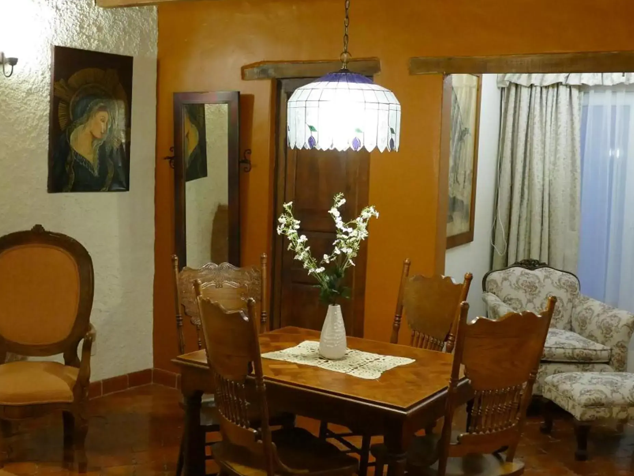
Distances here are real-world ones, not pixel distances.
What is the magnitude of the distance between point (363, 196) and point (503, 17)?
1.19m

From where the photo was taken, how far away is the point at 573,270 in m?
6.11

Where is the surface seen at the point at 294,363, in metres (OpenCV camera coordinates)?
(-0.09, 0.49, 3.27)

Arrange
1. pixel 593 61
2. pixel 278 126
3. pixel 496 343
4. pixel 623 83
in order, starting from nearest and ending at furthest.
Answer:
pixel 496 343 < pixel 593 61 < pixel 278 126 < pixel 623 83

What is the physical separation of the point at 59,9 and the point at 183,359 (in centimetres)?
244

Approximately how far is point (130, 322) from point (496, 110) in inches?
119

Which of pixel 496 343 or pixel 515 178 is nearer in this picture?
pixel 496 343

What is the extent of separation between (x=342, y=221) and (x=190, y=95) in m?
1.22

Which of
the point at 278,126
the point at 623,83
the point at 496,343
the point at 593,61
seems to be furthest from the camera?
the point at 623,83

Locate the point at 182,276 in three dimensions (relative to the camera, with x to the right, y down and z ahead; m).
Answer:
(-0.66, 0.19, 4.05)

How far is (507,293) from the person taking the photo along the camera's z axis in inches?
225

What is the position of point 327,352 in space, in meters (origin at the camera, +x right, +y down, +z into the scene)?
(0.04, 0.45, 3.34)

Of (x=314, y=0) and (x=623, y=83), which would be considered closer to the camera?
(x=314, y=0)

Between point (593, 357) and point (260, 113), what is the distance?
97.3 inches

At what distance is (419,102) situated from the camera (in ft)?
14.6

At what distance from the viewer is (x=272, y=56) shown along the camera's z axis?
4845 millimetres

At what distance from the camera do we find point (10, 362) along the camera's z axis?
4.45 metres

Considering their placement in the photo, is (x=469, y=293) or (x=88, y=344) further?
(x=469, y=293)

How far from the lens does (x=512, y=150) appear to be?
6.22m

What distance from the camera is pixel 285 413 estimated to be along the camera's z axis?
3656mm

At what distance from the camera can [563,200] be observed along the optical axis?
19.9 feet

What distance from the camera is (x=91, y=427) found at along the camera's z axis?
458cm

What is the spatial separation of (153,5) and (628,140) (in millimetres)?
3383
